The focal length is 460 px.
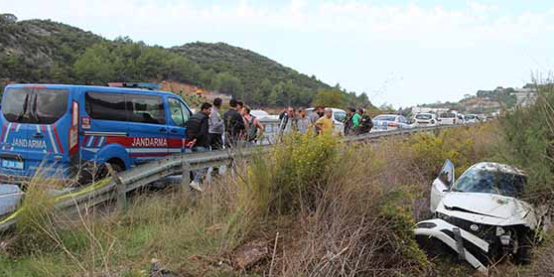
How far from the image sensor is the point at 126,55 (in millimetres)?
60464

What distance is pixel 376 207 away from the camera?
17.4 ft

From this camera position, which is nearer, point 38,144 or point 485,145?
point 38,144

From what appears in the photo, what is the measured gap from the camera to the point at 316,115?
14.4 m

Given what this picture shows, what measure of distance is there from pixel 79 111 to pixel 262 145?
3.59 m

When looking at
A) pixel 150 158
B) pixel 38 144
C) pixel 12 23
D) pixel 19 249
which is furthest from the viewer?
pixel 12 23

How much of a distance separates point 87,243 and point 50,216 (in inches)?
22.3

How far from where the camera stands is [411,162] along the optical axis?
11366 millimetres

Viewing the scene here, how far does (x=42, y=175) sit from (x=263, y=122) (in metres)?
15.0

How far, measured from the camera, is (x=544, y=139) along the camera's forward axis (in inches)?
281

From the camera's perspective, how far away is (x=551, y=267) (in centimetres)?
465

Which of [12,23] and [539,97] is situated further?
[12,23]

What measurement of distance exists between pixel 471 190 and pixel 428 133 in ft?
24.6

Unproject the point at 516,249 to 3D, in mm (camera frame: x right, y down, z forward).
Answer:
(3276, 1519, 6251)

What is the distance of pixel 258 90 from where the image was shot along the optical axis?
215ft

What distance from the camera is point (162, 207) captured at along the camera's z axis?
20.9 ft

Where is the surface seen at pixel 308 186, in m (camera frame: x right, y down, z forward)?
(0.37, 0.56, 5.43)

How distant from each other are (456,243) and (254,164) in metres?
2.94

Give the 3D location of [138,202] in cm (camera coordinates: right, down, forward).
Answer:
(-192, 88, 646)

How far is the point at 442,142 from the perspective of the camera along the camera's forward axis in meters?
13.2

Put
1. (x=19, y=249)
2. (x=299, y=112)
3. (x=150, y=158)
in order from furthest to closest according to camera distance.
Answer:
(x=299, y=112), (x=150, y=158), (x=19, y=249)

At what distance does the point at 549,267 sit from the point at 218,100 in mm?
6631

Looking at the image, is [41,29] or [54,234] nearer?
[54,234]
